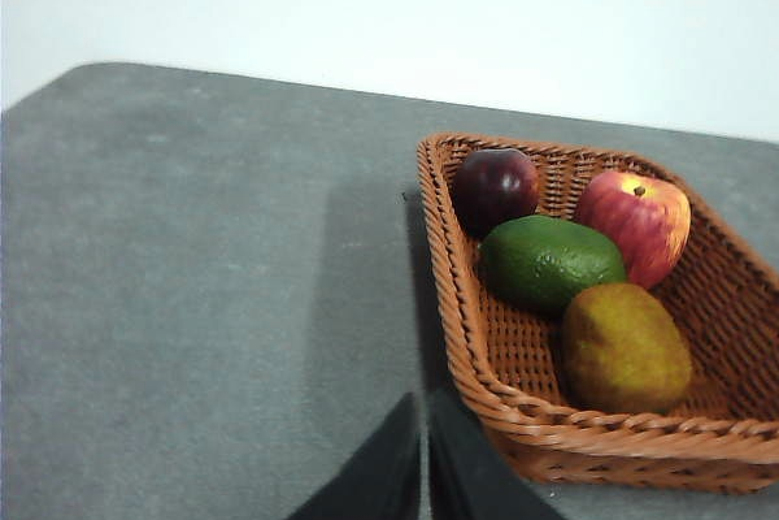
Tell me the sideways distance I'd have to cover to line up with the green fruit seen at (540,259). Round it.
I'd say 6 centimeters right.
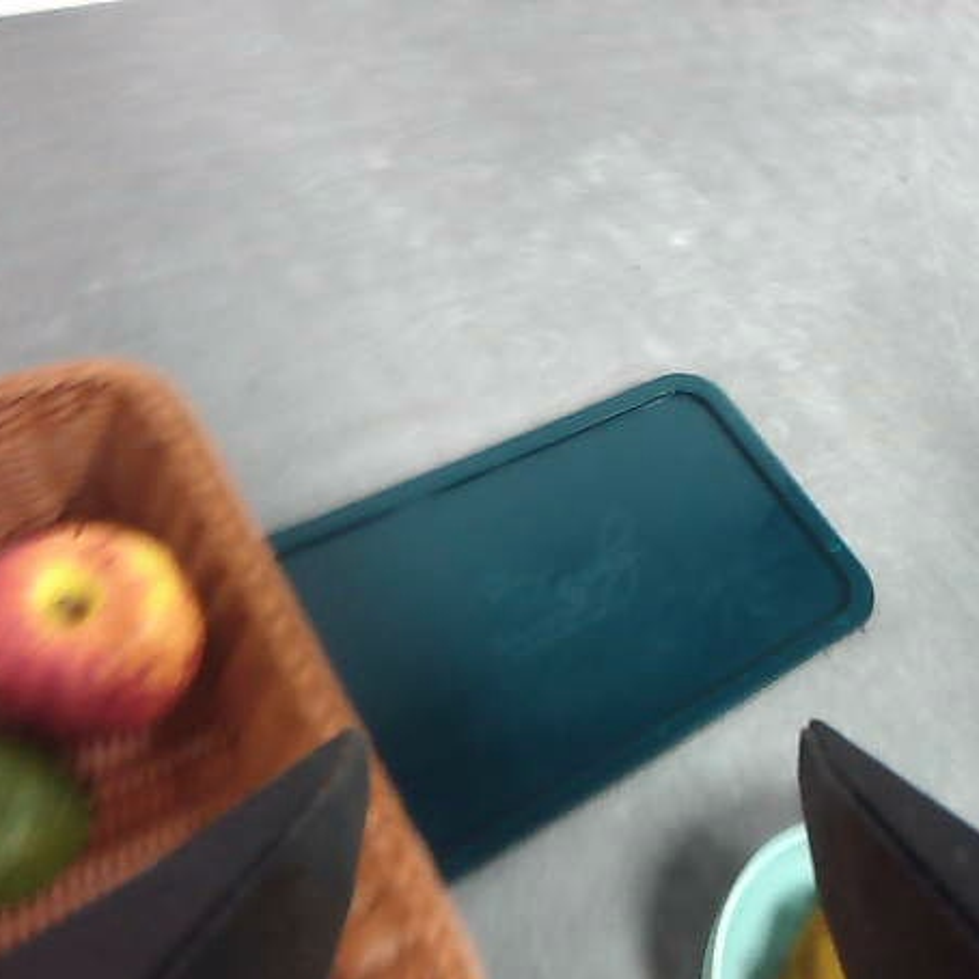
Tell me the sideways distance I'd have to cover to line up with the teal bowl seen at (770,900). Round it.
I'd say 7 centimeters right.
